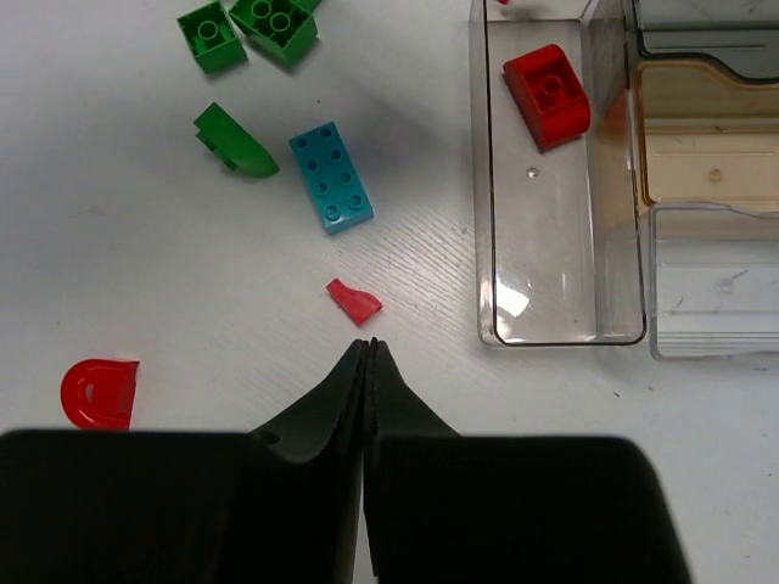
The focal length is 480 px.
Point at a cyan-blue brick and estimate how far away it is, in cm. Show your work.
Location: (338, 197)
Opposite edges: (310, 130), (351, 225)
Size in pixels = sqrt((351 - 310)^2 + (225 - 130)^2) = 103 px
Actual size ≈ 6.6 cm
Depth = focal length * actual size / size in pixels = 480 * 6.6 / 103 = 30.8 cm
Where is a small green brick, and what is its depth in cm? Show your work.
Location: (214, 45)
Opposite edges: (190, 48), (232, 29)
Size in pixels = sqrt((232 - 190)^2 + (48 - 29)^2) = 46 px
Actual size ≈ 3.1 cm
Depth = focal length * actual size / size in pixels = 480 * 3.1 / 46 = 32.3 cm
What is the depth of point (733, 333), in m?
0.298
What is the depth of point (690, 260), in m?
0.304
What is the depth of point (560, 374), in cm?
29.8
